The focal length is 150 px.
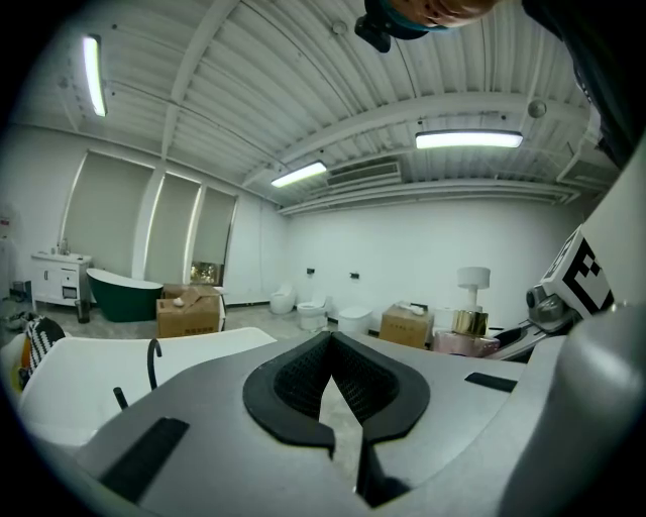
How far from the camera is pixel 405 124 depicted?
4.184 feet

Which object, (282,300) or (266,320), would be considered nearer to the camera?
(266,320)

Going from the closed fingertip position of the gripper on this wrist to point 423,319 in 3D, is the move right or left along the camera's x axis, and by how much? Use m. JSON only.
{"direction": "right", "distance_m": 1.136}

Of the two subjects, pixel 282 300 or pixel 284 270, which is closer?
pixel 282 300

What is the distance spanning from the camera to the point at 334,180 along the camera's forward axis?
2.390m

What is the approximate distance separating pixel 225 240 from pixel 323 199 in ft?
7.257

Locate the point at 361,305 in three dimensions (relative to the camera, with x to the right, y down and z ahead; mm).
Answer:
(639, 873, 2702)

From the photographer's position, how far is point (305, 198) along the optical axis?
3438mm

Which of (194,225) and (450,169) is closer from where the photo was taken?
(450,169)

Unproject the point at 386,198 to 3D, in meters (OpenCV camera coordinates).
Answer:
(1.068, -1.085, 2.560)

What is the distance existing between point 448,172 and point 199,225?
175.69 inches

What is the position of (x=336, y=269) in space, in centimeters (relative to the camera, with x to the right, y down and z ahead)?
(19.4, 22.4, 308.8)

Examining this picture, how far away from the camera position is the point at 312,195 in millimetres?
3217

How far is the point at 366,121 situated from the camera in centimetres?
121.6

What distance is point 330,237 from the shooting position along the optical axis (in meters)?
3.249

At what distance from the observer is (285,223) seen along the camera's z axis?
401.1cm

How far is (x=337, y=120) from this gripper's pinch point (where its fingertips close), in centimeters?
210.4

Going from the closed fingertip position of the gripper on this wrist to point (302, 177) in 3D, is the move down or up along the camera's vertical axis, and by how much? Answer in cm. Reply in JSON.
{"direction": "up", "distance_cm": 132.0}

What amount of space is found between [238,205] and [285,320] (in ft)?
8.640

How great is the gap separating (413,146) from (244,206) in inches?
131.82

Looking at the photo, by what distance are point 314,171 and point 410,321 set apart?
7.630ft

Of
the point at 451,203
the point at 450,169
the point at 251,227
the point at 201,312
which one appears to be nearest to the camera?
the point at 201,312

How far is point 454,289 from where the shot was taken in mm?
1884

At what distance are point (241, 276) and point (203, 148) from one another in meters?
2.576

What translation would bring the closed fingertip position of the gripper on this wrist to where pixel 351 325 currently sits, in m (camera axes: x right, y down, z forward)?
(0.337, 0.894, 1.909)

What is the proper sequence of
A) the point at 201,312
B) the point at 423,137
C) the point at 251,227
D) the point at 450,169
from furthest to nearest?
the point at 251,227 > the point at 450,169 > the point at 201,312 > the point at 423,137

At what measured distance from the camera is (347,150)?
6.304 feet
